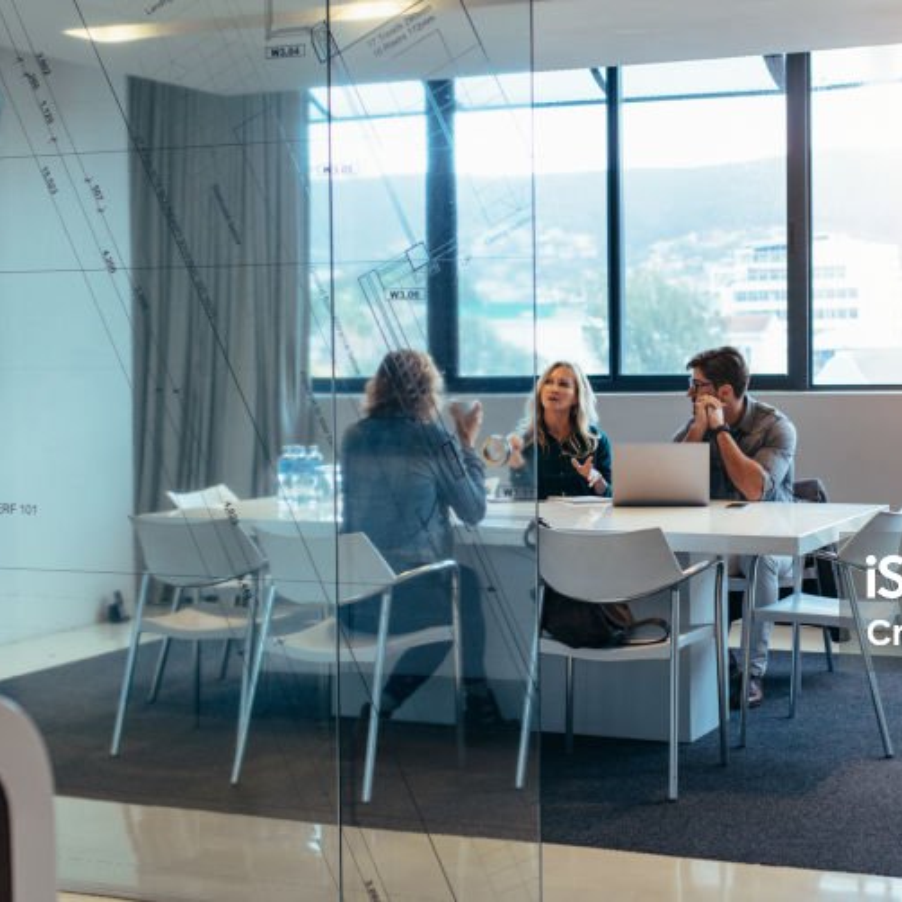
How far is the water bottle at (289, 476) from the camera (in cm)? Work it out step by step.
Edges: (291, 444), (289, 501)
Real size ≈ 12.8 cm
Apparent size = √((291 - 289)² + (501 - 444)²) = 57 px
Focal length ≈ 1520 px
Depth = focal length × real size / apparent size = 1520 × 12.8 / 57 = 341.3 cm
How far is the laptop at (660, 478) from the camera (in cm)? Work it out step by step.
Edges: (611, 474), (710, 474)
Real size ≈ 35.1 cm
Apparent size = 710 - 611 = 99 px
Depth = focal length × real size / apparent size = 1520 × 35.1 / 99 = 538.9 cm
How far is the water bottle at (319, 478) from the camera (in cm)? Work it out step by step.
Edges: (317, 444), (323, 503)
Real size ≈ 13.0 cm
Apparent size = √((323 - 317)² + (503 - 444)²) = 59 px
Depth = focal length × real size / apparent size = 1520 × 13.0 / 59 = 334.9 cm
